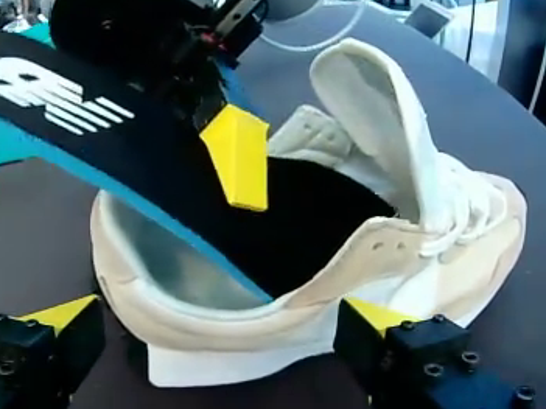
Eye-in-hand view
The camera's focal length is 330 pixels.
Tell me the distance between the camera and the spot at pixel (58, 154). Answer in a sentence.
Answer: The distance from the camera to the spot at pixel (58, 154) is 0.077 m.
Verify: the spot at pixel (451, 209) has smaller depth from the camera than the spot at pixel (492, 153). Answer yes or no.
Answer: yes
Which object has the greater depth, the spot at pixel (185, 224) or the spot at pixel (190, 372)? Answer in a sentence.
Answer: Between the spot at pixel (185, 224) and the spot at pixel (190, 372), the greater distance from the camera belongs to the spot at pixel (190, 372).
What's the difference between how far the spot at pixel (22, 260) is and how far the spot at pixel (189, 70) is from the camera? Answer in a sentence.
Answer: How much farther the spot at pixel (22, 260) is than the spot at pixel (189, 70) from the camera: 0.080 m.
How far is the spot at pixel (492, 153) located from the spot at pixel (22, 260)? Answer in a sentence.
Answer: The distance from the spot at pixel (492, 153) to the spot at pixel (22, 260) is 0.511 m.
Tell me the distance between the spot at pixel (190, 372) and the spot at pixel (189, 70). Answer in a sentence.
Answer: The spot at pixel (189, 70) lies at a distance from the spot at pixel (190, 372) of about 0.166 m.
